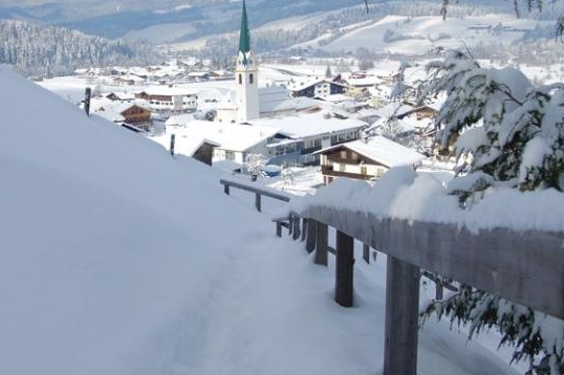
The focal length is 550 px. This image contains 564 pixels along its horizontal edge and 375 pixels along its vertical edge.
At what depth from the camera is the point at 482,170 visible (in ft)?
12.9

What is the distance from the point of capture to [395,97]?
471 cm

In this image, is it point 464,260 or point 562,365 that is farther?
point 562,365

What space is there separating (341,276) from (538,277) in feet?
8.40

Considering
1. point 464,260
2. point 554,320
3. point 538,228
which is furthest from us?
point 554,320

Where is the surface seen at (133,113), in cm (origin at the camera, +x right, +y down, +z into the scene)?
(-1895, -949, 6875)

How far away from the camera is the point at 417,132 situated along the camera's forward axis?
463cm

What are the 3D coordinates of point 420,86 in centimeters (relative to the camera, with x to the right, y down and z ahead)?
(106, -79, 435)

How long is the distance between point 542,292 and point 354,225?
5.86 feet

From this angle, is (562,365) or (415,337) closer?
(415,337)

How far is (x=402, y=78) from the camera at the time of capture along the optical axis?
469 centimetres

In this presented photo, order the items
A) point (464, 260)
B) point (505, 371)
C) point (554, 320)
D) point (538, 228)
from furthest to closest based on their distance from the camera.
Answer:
point (505, 371) > point (554, 320) > point (464, 260) > point (538, 228)

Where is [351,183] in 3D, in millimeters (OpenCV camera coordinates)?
(470, -37, 3893)

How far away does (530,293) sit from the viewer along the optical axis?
1.71 m

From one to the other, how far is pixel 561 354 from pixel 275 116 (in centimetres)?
7525

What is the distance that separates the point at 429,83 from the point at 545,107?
3.10 ft

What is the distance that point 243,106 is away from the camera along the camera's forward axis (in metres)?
73.0

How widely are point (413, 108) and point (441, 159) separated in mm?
983

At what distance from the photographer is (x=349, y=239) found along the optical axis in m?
3.93

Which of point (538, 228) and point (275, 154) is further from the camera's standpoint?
point (275, 154)

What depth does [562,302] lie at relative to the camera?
5.13 feet

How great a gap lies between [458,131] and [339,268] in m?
1.35

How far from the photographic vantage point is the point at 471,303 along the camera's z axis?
165 inches
